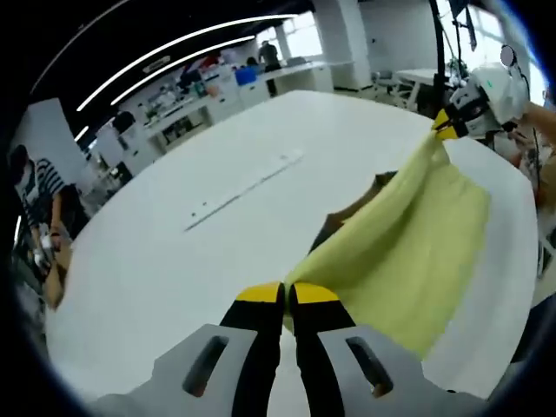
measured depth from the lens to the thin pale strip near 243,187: 361 millimeters.
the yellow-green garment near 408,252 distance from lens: 177 millimeters.
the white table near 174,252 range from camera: 282 millimeters.
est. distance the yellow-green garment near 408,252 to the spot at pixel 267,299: 179 millimeters.
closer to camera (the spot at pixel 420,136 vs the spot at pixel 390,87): The spot at pixel 420,136.
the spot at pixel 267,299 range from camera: 88 millimeters.
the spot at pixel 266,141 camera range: 489 millimeters.
